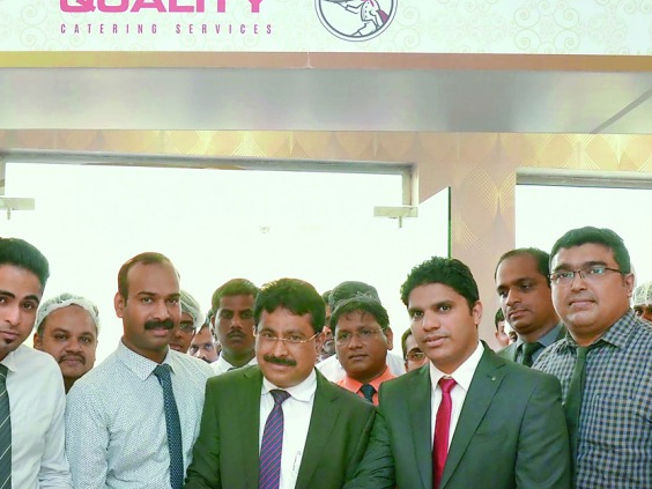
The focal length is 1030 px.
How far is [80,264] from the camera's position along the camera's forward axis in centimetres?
869

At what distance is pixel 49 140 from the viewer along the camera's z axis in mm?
8763

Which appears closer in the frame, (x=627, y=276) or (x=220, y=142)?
(x=627, y=276)

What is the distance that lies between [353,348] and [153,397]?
57.9 inches

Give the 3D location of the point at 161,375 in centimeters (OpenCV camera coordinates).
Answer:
(-60, 48, 370)

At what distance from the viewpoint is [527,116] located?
163 inches

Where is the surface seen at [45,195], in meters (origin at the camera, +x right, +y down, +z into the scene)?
(-2.43, -0.42, 8.84)

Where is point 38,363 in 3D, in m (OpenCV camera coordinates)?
(-0.98, 0.40, 3.43)

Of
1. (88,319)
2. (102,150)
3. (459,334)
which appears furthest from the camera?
(102,150)

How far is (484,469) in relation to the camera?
3.41 meters

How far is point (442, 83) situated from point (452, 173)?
5380 mm

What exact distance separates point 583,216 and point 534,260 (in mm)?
5142

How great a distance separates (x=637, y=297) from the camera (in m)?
7.42

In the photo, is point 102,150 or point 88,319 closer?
point 88,319

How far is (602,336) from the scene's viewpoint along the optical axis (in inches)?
143

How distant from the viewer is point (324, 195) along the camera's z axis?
9244mm

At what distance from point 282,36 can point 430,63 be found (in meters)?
0.51

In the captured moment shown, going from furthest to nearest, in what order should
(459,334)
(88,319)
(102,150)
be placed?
(102,150), (88,319), (459,334)

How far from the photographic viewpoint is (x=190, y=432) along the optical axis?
3712mm

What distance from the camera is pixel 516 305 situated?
4.64 m

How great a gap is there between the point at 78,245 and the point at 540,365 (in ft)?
18.3

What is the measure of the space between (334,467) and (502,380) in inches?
24.9

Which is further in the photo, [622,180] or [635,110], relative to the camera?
[622,180]
